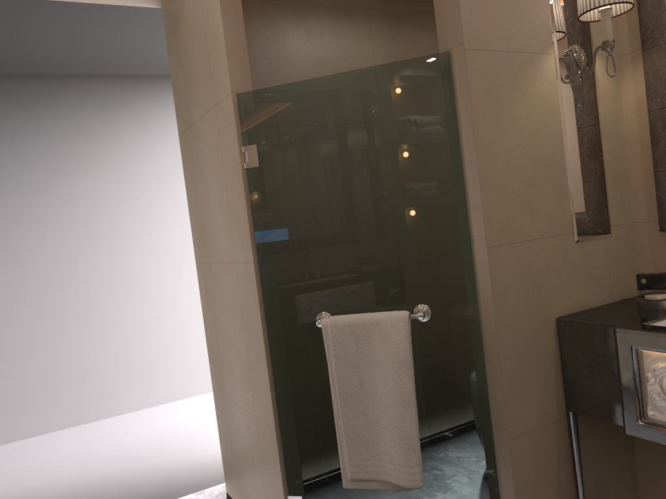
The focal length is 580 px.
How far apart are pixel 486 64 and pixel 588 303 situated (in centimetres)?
94

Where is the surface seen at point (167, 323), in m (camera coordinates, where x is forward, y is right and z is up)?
(4.70, -1.35, -0.61)

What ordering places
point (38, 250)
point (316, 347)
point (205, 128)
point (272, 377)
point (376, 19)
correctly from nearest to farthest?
1. point (272, 377)
2. point (205, 128)
3. point (376, 19)
4. point (38, 250)
5. point (316, 347)

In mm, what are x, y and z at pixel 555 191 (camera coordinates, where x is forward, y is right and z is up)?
(2030, 784, 203)

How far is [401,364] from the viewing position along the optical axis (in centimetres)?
191

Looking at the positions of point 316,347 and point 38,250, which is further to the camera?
point 316,347

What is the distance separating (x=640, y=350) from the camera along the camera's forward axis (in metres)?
1.72

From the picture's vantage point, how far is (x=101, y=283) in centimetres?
447

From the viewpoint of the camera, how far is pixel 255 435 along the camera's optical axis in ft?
7.84

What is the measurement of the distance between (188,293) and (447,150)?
2632 millimetres

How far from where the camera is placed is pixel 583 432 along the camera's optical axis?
2.07 m

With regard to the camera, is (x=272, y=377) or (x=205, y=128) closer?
(x=272, y=377)

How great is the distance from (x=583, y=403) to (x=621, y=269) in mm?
566

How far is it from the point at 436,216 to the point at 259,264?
1.65 metres

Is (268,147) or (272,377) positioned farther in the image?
(268,147)

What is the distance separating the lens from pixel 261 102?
18.6 feet

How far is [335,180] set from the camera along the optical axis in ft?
18.0

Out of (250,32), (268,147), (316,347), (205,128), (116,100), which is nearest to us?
(205,128)

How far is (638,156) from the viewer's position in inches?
86.2

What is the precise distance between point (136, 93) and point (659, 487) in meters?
4.30

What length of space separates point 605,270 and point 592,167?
0.38 m

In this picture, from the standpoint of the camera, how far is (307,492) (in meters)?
4.95

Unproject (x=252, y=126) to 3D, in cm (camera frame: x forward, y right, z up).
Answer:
(531, -74, 114)
